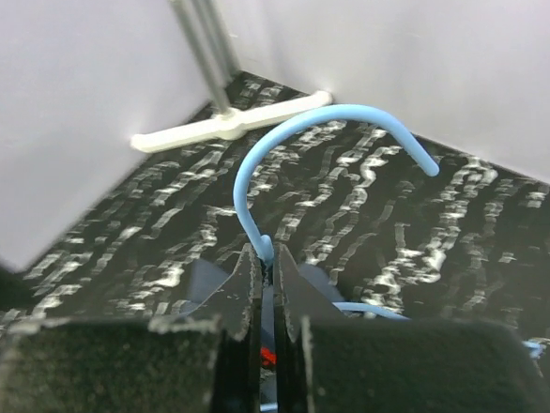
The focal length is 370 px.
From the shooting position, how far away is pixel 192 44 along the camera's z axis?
54.0 cm

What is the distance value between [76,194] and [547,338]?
28.33 inches

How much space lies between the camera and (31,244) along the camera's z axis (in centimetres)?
62.1

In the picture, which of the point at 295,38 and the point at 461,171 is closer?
the point at 461,171

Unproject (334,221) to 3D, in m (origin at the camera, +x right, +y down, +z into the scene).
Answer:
(0.087, 0.021, 0.539)

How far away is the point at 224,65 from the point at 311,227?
0.426 metres

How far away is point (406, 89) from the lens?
0.539 metres

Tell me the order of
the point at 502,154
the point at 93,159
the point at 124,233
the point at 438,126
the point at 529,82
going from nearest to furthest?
the point at 529,82 → the point at 502,154 → the point at 438,126 → the point at 124,233 → the point at 93,159

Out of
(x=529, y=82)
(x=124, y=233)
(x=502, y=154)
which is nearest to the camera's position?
(x=529, y=82)

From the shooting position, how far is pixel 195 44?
21.29 inches

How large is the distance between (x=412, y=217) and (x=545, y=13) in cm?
26.8

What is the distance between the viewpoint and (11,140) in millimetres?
538

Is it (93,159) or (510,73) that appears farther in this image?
(93,159)

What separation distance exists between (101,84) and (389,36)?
455 millimetres

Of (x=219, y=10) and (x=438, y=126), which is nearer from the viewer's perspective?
(x=438, y=126)

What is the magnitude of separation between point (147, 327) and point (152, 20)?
69.5cm

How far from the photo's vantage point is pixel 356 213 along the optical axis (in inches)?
21.14

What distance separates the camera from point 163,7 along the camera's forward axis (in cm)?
61.9

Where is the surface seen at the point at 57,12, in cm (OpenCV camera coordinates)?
(-30.5, -27.2, 50.8)

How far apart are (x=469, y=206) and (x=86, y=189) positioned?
62.9 cm

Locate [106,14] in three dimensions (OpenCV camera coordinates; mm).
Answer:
(-258, -294, 556)

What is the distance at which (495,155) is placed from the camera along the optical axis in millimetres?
524

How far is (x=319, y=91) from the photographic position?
0.668 metres
